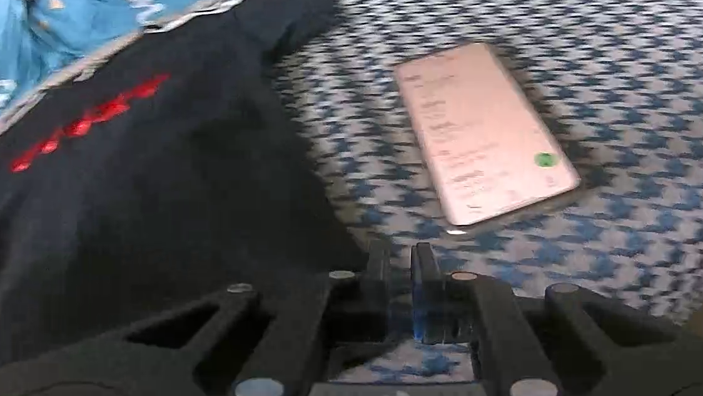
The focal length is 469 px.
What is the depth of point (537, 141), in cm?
26.1
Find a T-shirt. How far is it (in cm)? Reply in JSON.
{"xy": [142, 198], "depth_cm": 31.2}
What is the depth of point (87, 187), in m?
0.339
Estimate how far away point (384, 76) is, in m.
0.362
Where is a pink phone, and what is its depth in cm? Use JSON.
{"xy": [483, 135], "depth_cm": 27.5}
